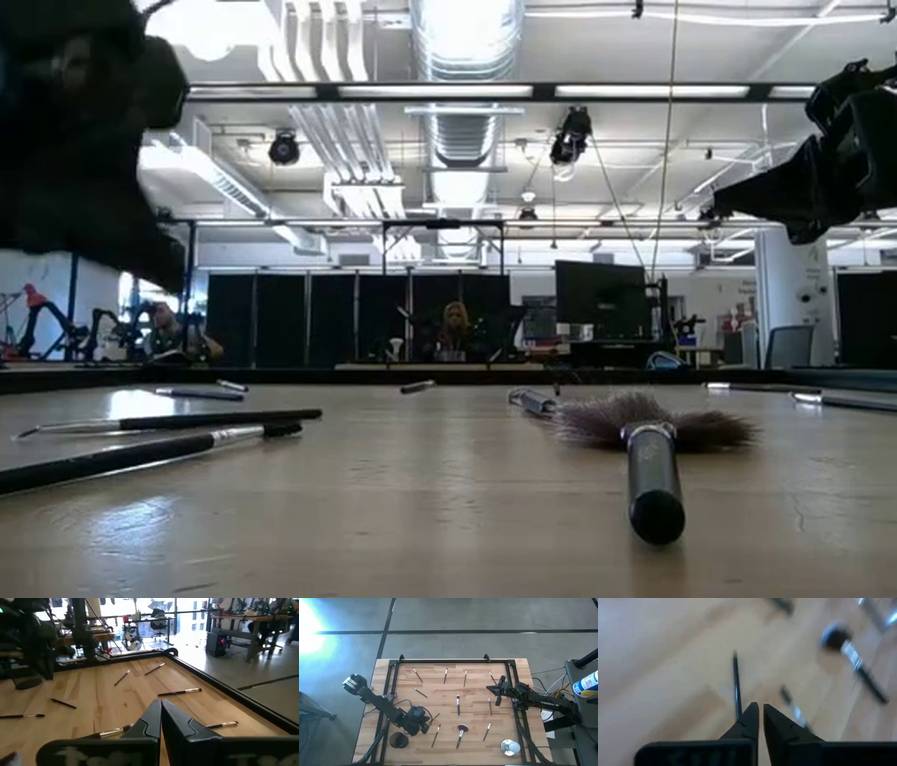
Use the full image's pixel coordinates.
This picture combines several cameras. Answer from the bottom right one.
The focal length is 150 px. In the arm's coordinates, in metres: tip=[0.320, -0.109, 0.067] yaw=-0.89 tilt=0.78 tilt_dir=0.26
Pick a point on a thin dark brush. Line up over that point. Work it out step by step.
Thin dark brush: pixel (736, 687)
Going straight down, the gripper lands at: (736, 719)
Error right in the picture ~ -0.001 m
Error up in the picture ~ 0.037 m
Picture right, in the arm's axes = (cos(yaw), sin(yaw)) = (cos(-0.89), sin(-0.89)) = (0.629, -0.777)
Picture up, in the arm's axes = (-sin(yaw), cos(yaw)) = (0.777, 0.629)
Move = error right * picture right + error up * picture up = -0.001 * (0.629, -0.777) + 0.037 * (0.777, 0.629) = (0.028, 0.024) m
New position = tip + move = (0.320, -0.109) + (0.028, 0.024) = (0.348, -0.085) m
Length of the move = sqrt(0.028**2 + 0.024**2) = 0.037 m
Lined up to begin with (within 0.02 m)? 0.037 >= 0.02, so no
